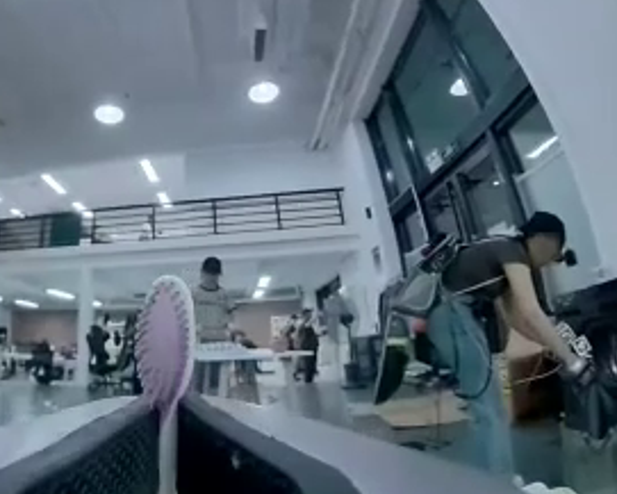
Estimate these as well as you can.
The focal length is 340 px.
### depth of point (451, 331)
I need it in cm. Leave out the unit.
159.5

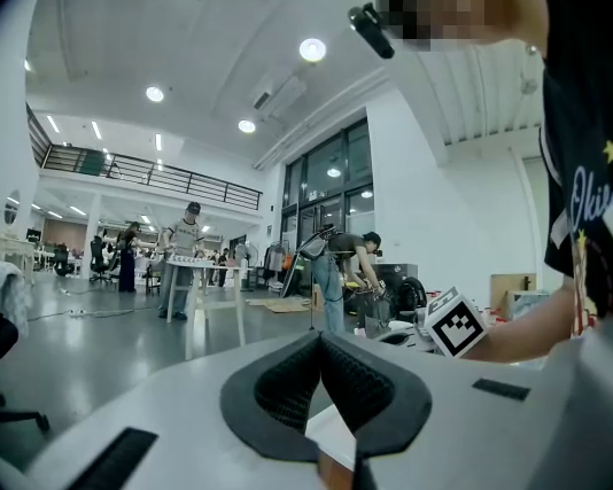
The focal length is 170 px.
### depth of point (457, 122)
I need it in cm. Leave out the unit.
149.7

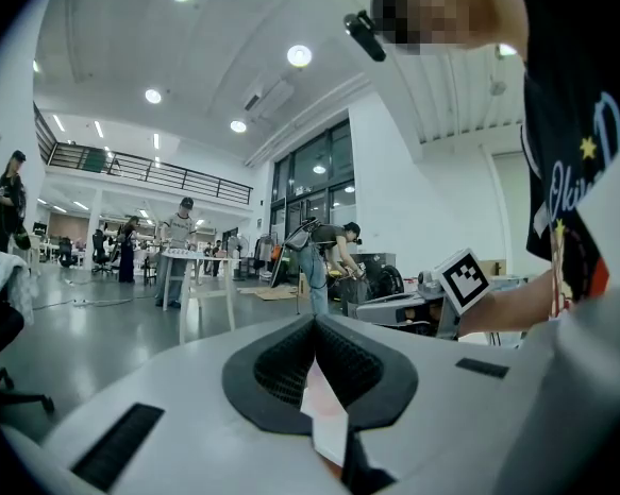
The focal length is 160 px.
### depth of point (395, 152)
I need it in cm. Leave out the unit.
243.8

